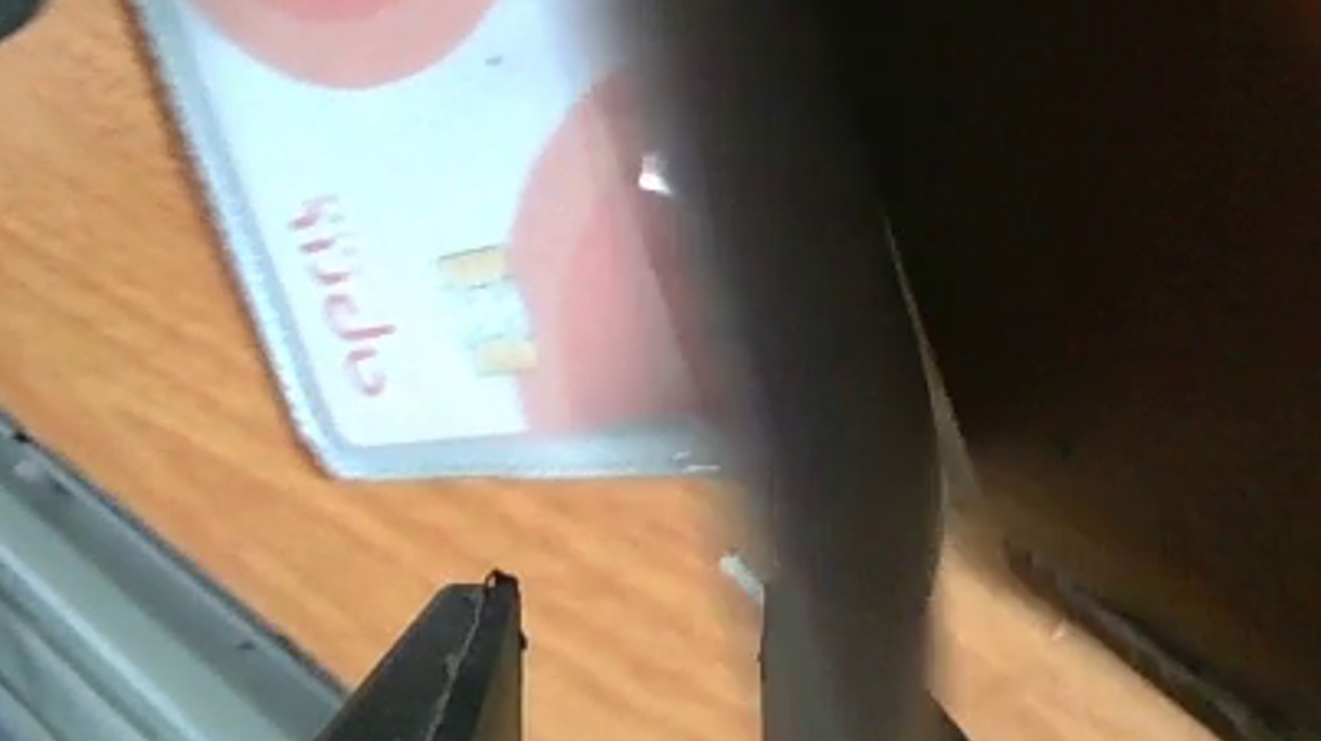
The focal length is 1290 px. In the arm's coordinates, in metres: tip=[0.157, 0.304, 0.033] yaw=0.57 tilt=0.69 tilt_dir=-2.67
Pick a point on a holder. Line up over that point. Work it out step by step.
Holder: pixel (1299, 401)
Spot straight below the gripper: (814, 504)
Error right in the image ≈ 0.035 m
Error up in the image ≈ 0.024 m
Image right, in the arm's axes = (cos(yaw), sin(yaw)) = (cos(0.57), sin(0.57)) = (0.842, 0.540)
Image up, in the arm's axes = (-sin(yaw), cos(yaw)) = (-0.540, 0.842)
Move = error right * image right + error up * image up = 0.035 * (0.842, 0.540) + 0.024 * (-0.540, 0.842) = (0.017, 0.039) m
Target = tip + move = (0.157, 0.304) + (0.017, 0.039) = (0.174, 0.343) m
Distance to move = sqrt(0.017^2 + 0.039^2) = 0.043 m
Already lined up (within 0.02 m)? 0.043 >= 0.02, so no
